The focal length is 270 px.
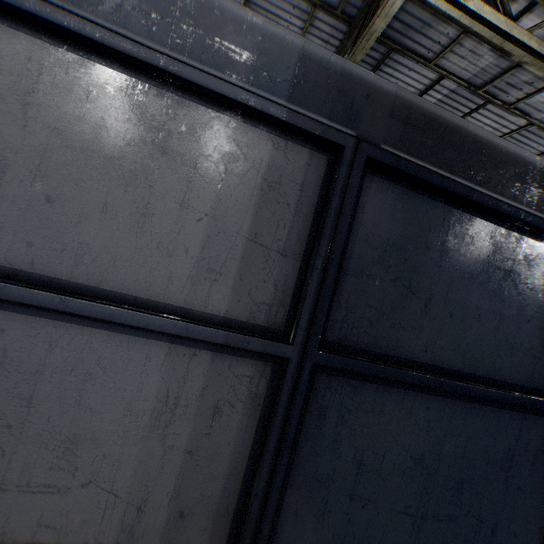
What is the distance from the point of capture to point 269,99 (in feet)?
3.98

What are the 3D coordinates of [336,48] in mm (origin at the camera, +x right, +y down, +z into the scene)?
(1511, -5255, 6406)

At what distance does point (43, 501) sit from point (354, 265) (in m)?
1.64

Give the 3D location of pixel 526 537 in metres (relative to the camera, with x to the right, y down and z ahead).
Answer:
(1.57, 1.64, 1.68)

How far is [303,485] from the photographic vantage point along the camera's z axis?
1328 mm

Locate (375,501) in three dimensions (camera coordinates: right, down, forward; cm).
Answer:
(54, 120, 142)

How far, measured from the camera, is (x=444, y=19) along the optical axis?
5215 millimetres

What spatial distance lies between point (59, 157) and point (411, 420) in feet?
6.77

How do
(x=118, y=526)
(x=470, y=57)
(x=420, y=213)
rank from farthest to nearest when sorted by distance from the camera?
(x=470, y=57) > (x=420, y=213) > (x=118, y=526)

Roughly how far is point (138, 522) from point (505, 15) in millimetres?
7151

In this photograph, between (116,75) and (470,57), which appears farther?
(470,57)

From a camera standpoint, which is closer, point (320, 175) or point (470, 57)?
point (320, 175)

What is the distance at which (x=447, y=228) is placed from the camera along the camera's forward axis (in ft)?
4.95

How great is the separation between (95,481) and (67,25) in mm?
1788

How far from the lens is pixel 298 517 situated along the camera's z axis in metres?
1.33

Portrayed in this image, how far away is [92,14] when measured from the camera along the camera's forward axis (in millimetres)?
1040

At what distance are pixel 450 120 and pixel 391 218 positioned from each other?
61 centimetres

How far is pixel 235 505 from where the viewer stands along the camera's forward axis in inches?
49.3

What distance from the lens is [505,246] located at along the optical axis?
161 cm

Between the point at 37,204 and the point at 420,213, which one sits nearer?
the point at 37,204

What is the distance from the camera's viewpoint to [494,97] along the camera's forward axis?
21.4ft

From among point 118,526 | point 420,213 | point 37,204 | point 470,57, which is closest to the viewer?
point 37,204

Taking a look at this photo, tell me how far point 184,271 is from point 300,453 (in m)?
1.03
